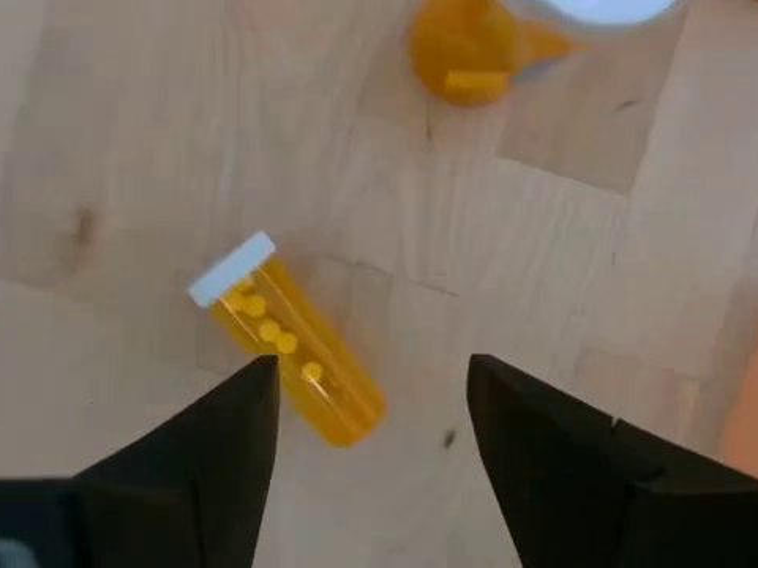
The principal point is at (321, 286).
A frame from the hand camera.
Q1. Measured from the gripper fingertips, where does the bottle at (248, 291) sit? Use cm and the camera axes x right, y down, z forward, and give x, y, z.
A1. (-3.1, -1.7, 3.2)

